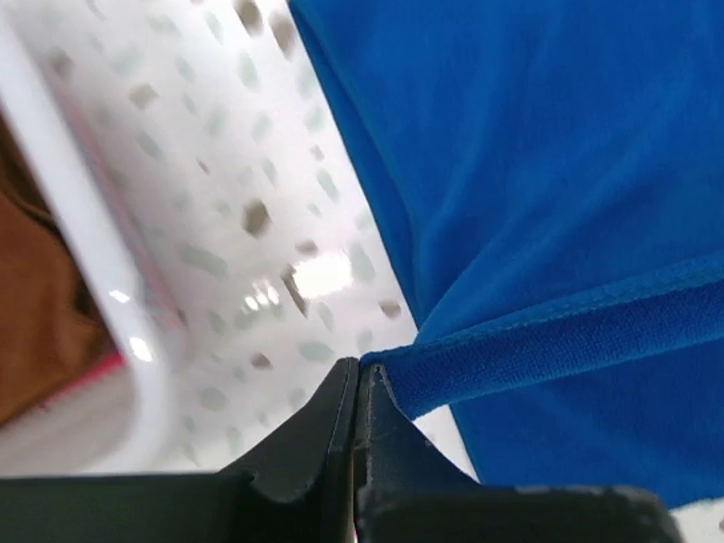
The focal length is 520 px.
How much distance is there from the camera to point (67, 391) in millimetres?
293

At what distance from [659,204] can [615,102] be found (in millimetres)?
55

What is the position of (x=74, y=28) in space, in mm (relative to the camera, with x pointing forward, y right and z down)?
(306, -164, -139)

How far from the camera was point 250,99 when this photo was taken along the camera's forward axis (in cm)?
29.1

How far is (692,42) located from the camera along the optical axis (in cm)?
24.5

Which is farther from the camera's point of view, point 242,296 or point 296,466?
point 242,296

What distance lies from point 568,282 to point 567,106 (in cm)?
8.9

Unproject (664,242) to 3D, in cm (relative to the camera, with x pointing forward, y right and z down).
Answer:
(24.5, 14.8, -1.4)

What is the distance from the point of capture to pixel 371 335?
28.2 cm

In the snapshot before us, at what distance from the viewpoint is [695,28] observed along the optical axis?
0.24 meters

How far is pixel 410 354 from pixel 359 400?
0.04 meters

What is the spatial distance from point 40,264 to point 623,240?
11.06 inches

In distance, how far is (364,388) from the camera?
11.7 cm

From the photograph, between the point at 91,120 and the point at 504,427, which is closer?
the point at 504,427

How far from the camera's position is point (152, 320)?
0.20 m

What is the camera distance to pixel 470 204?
263mm

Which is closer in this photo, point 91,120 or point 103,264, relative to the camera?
point 103,264

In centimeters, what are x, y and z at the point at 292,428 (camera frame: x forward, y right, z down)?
(9.4, -1.3, 2.9)

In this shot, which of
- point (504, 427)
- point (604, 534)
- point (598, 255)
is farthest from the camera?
point (504, 427)

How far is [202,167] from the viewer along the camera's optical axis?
29.6 cm

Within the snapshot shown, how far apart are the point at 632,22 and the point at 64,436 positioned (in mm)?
386

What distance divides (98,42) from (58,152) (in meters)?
0.14

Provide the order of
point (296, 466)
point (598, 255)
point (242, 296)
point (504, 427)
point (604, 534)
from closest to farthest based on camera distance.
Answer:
1. point (604, 534)
2. point (296, 466)
3. point (598, 255)
4. point (504, 427)
5. point (242, 296)
